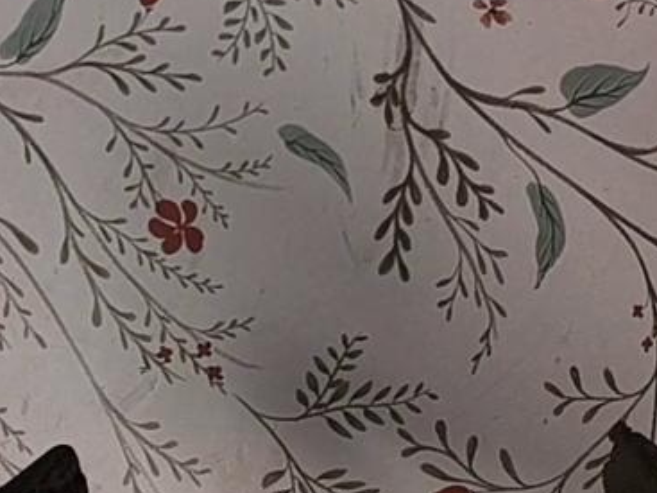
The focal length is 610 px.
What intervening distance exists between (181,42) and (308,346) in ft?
0.274

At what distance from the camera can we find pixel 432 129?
0.154m

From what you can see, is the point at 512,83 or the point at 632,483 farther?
the point at 512,83

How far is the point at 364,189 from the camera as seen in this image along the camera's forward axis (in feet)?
0.499

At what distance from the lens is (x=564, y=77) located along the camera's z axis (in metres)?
0.157

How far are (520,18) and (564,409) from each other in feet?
0.361

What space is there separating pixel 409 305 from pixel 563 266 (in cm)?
4.4

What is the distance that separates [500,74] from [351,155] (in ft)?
0.153

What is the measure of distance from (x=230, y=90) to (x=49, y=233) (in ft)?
0.194

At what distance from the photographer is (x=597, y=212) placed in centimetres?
15.9

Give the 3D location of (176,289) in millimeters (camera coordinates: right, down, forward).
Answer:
(-37, 11, 148)

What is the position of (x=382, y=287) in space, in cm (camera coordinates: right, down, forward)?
(1.3, 1.0, 15.3)

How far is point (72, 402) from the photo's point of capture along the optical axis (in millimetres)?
146

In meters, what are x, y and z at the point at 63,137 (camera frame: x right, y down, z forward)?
(-0.068, -0.026, 0.144)

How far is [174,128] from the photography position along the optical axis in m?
0.147

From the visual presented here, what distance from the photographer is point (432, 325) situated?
0.155 meters

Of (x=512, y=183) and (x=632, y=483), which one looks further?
(x=512, y=183)

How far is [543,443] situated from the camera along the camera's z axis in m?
0.159

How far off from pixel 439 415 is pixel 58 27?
5.62 inches

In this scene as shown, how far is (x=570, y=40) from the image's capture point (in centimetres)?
15.7
